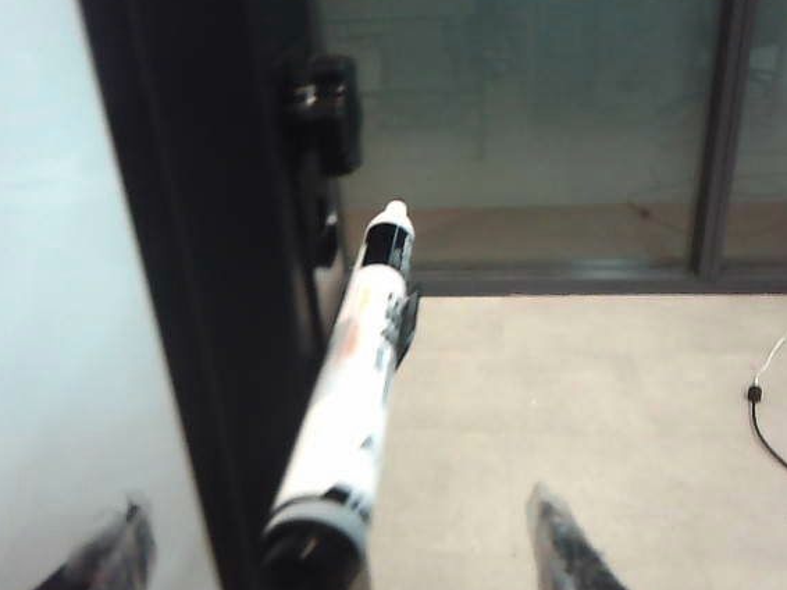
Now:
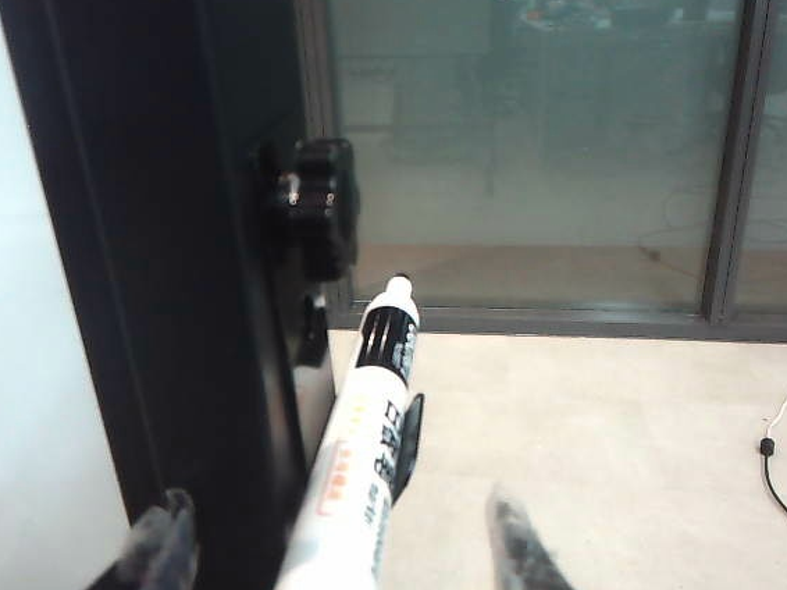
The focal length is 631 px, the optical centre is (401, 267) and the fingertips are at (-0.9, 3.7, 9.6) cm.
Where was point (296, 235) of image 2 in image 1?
[313, 135]
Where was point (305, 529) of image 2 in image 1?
[325, 377]
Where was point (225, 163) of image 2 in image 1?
[259, 69]
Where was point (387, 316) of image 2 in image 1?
[386, 230]
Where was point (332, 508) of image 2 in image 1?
[347, 362]
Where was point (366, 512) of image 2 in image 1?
[375, 364]
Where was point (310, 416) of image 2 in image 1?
[326, 306]
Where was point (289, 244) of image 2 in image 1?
[308, 144]
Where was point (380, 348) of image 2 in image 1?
[381, 252]
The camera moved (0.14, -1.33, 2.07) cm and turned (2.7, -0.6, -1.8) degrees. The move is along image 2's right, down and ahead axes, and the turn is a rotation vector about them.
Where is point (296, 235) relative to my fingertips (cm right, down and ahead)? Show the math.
In image 1: (313, 135)
Lens distortion: small
Corrected for the turn = (313, 135) rotated by (-2.7, 0.6, 1.8) degrees = (324, 163)
Shift in y = 163 − 235 = -72 px
Pixels from centre = 163 − 267 = -104 px
Depth = (focal length × move down − pixels from centre × move ahead) / shift = (631 × (-1.33) − (-104) × 2.07) / (-72) = (-839.23 − (-215.28)) / (-72) = -623.95 / (-72) = 8.7 cm
Right of the camera = (x − centre x) × depth / focal length = (296 − 401) × 8.7 / 631 = -1.4 cm
Down from the camera = (y − centre y) × depth / focal length = (235 − 267) × 8.7 / 631 = -0.4 cm
From the fingertips = (right, down, depth) − fingertips = (-1.4, -0.4, 8.7) − (-0.9, 3.7, 9.6) = (-0.5, -4.1, -0.9) cm
Is that point where the fingertips would close? no
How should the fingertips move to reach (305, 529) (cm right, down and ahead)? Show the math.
In image 1: (325, 377)
Lens distortion: small
Corrected for the turn = (325, 377) rotated by (-2.7, 0.6, 1.8) degrees = (327, 405)
Shift in y = 405 − 529 = -124 px
Pixels from centre = 405 − 267 = 138 px
Depth = (focal length × move down − pixels from centre × move ahead) / shift = (631 × (-1.33) − 138 × 2.07) / (-124) = (-839.23 − 285.66) / (-124) = -1124.89 / (-124) = 9.1 cm
Right of the camera = (x − centre x) × depth / focal length = (305 − 401) × 9.1 / 631 = -1.4 cm
Down from the camera = (y − centre y) × depth / focal length = (529 − 267) × 9.1 / 631 = 3.8 cm
From the fingertips = (right, down, depth) − fingertips = (-1.4, 3.8, 9.1) − (-0.9, 3.7, 9.6) = (-0.5, 0.1, -0.5) cm
Is that point where the fingertips would close? yes
